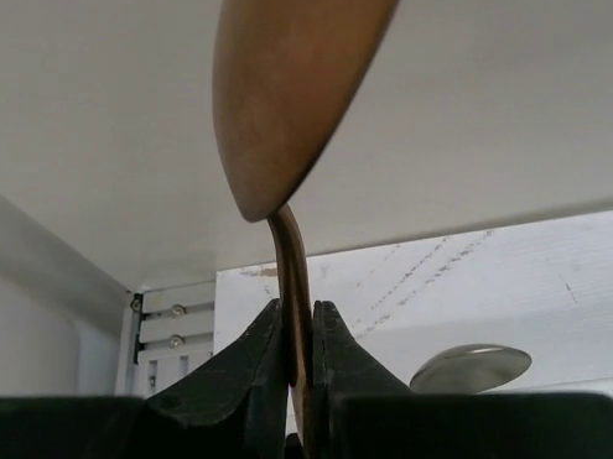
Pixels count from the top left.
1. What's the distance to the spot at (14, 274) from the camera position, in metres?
~0.440 m
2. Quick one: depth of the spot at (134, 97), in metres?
~0.269 m
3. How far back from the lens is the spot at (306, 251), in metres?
~0.433 m
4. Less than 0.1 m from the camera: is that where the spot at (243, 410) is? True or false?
True
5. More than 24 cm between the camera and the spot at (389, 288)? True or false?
True
